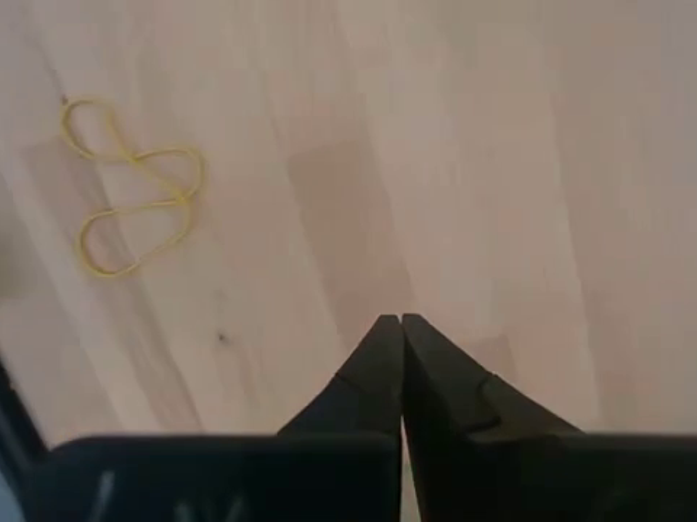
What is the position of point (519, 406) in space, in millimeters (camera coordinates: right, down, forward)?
(23, 20, 64)

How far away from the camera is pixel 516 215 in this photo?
0.248 m

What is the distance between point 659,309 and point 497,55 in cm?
16.9

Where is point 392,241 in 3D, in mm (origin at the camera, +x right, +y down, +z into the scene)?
(24, -11, 251)

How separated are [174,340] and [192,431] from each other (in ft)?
0.192

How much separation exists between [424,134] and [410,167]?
0.018 m

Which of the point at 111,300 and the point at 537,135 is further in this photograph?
the point at 111,300

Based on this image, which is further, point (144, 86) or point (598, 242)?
point (598, 242)

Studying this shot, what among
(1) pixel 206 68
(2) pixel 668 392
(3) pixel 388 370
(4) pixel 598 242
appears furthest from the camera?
(2) pixel 668 392

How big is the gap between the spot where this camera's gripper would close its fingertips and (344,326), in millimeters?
156

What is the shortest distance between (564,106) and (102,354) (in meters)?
0.281

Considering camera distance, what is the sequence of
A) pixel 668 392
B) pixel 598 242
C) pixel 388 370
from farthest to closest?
1. pixel 668 392
2. pixel 598 242
3. pixel 388 370

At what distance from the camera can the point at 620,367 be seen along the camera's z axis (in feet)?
0.893

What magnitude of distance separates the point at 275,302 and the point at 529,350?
14.7cm

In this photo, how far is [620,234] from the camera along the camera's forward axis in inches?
9.90

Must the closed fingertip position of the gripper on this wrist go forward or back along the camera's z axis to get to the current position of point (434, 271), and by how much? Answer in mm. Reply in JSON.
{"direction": "forward", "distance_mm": 147}

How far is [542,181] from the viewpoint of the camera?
24.4 centimetres

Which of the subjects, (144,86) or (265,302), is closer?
(144,86)

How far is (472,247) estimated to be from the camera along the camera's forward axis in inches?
9.93

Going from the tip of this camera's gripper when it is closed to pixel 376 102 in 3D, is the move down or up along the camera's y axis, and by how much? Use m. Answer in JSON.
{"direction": "up", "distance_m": 0.097}

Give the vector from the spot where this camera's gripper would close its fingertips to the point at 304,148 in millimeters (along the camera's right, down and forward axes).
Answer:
(-35, -75, 129)

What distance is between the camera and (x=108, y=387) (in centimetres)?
27.1

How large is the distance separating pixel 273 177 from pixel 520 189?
0.421 feet

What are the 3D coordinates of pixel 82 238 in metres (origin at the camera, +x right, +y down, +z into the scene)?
(-0.140, -0.012, 0.249)

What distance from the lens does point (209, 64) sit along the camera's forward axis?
227mm

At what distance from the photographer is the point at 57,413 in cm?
27.6

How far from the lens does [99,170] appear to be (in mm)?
239
